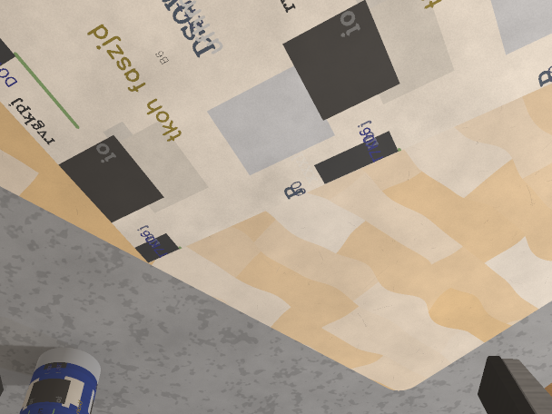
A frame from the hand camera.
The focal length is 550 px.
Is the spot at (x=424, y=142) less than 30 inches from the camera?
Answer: Yes
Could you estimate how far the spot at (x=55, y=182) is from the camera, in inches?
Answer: Depth: 13.9 inches.
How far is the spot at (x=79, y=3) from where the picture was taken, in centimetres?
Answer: About 28.6 centimetres.
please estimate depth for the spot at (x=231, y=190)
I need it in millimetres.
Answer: 365 millimetres or so.
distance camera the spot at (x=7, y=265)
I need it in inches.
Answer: Maybe 15.6 inches.
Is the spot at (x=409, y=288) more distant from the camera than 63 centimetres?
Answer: No
